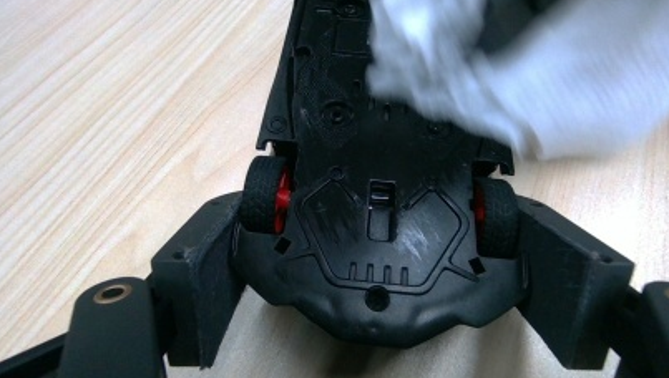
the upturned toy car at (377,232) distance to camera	76 mm
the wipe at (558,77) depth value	89 mm
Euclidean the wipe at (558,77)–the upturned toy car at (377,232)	62 mm
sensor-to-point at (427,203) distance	78 mm
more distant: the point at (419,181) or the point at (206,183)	The point at (206,183)
